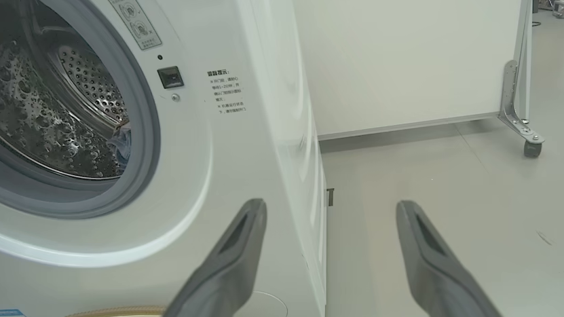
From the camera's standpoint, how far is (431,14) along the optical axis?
2.990ft

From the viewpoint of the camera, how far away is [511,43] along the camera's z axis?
93.1cm

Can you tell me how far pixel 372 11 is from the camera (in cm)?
91.9

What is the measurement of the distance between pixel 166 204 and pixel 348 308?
0.394 metres

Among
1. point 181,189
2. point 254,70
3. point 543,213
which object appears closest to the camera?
point 254,70

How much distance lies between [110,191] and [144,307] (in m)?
0.208

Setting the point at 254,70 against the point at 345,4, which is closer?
the point at 254,70

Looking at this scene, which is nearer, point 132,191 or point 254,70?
point 254,70

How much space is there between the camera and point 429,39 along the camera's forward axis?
3.094 ft

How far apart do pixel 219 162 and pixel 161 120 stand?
3.32 inches

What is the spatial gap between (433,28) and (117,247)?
93.8cm

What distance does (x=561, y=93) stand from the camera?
120.4 centimetres

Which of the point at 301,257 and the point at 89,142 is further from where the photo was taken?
the point at 89,142

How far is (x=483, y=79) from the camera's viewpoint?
986 millimetres

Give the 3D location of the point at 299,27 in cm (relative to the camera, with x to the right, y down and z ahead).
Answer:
(5.0, -36.4, 94.9)

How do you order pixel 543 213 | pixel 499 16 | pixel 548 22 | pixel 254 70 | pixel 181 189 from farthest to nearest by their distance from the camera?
pixel 548 22 > pixel 499 16 > pixel 543 213 > pixel 181 189 > pixel 254 70

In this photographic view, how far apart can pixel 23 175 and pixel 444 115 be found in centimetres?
106.6

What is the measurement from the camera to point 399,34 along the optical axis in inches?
37.15

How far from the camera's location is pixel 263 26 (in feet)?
1.372

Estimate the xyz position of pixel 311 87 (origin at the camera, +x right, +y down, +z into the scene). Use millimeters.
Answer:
(91, -217, 1029)

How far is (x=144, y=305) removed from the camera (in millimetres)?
555

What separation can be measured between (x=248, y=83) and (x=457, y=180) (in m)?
0.754

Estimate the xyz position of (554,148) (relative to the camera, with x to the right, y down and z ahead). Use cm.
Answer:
(80.8, -3.1, 90.9)
